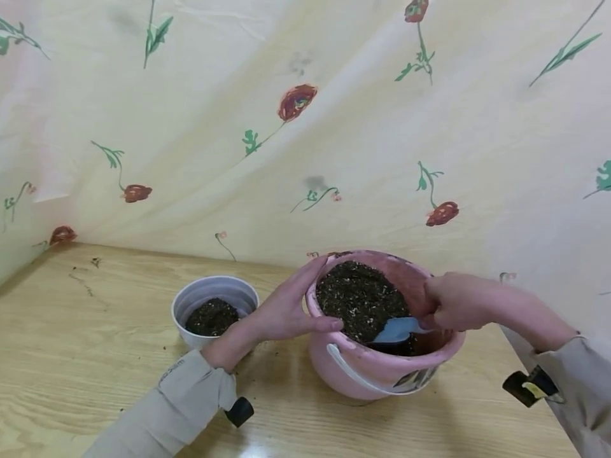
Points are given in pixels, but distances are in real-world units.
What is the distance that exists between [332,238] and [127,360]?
0.448 meters

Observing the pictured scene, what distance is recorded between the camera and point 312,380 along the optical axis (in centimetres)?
48.7

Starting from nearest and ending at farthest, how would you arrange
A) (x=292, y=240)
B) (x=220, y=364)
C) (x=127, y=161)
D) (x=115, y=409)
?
(x=220, y=364)
(x=115, y=409)
(x=127, y=161)
(x=292, y=240)

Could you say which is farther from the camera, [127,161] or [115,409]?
[127,161]

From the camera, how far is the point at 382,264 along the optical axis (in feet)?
1.678

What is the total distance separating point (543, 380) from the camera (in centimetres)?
26.7

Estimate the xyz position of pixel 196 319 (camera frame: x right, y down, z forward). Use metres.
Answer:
(-0.183, 0.169, 0.497)

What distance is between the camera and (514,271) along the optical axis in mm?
651

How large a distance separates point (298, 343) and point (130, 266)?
1.374 ft

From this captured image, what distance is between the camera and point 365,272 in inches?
19.82

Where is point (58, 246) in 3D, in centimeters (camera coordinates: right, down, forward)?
(-57.2, 4.6, 67.9)

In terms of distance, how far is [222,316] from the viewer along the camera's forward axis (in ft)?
1.710

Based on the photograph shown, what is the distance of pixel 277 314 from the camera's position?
0.376 m

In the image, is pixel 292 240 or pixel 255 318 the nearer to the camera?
pixel 255 318

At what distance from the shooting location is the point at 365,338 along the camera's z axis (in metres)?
0.444

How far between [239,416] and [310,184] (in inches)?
16.47

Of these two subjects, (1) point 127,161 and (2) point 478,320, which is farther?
(1) point 127,161

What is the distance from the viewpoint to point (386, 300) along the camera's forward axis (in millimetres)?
504

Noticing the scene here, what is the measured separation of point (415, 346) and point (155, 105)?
61.8 cm

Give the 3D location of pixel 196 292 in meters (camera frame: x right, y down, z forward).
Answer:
(-0.182, 0.118, 0.498)

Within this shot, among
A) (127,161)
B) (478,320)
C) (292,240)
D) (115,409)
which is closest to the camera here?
(478,320)

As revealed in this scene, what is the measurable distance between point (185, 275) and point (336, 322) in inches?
16.70

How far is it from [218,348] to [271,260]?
1.254ft
